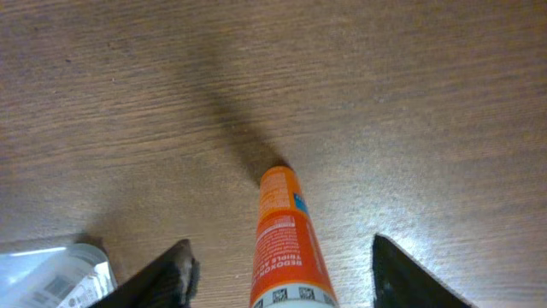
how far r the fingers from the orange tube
1.8 cm
